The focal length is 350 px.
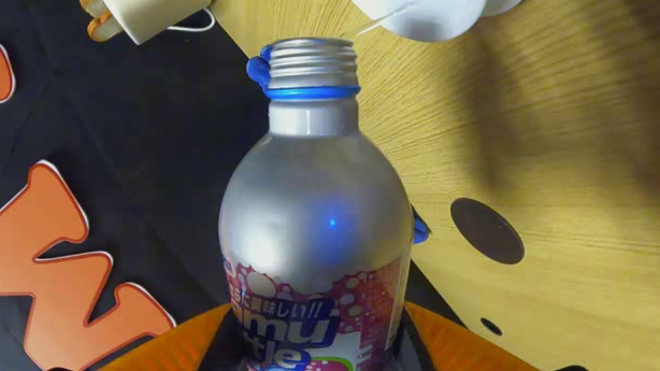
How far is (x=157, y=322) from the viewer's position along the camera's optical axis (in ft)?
1.42

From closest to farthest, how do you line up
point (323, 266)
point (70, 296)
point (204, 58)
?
point (323, 266), point (70, 296), point (204, 58)

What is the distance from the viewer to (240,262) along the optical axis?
0.307 ft

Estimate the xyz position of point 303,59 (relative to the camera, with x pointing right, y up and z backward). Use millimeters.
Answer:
(-6, 36, -82)

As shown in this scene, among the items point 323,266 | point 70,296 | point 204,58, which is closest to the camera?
point 323,266

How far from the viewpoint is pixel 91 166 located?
0.46 metres

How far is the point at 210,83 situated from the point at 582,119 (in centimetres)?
55.9

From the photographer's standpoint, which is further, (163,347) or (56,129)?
(56,129)

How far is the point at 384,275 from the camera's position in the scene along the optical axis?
3.79 inches

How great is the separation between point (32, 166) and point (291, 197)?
567 millimetres

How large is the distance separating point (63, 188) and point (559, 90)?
592mm

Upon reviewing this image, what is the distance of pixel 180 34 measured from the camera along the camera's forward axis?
1.703 ft

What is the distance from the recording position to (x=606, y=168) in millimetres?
144

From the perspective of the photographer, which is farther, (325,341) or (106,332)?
(106,332)

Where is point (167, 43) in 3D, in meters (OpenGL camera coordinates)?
(-0.287, 0.284, -0.512)

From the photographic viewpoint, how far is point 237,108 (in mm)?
545

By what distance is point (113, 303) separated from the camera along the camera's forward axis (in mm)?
414

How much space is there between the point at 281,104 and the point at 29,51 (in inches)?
25.01

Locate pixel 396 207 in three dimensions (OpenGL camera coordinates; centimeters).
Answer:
(1.9, -0.7, -9.7)

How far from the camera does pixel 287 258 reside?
0.09 metres

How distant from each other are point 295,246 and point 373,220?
2.2 centimetres

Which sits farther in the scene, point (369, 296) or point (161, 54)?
point (161, 54)
